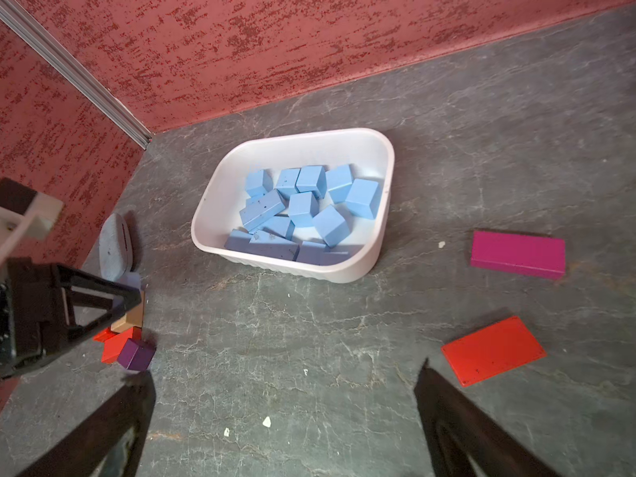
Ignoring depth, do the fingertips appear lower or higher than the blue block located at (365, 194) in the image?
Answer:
Lower.
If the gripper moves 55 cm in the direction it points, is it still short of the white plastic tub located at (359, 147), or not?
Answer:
No.
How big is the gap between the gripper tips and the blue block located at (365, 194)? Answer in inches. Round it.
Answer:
10 in.
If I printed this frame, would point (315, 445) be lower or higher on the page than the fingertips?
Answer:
Lower.
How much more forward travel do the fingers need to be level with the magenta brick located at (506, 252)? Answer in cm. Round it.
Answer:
14 cm.
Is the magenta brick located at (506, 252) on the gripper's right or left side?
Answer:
Right.
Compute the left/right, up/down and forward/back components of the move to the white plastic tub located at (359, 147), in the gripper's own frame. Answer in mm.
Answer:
Right by 89 mm, then up by 33 mm, then forward by 263 mm.
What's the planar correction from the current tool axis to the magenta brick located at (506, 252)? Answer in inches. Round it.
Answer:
Right by 8 in, then down by 1 in.
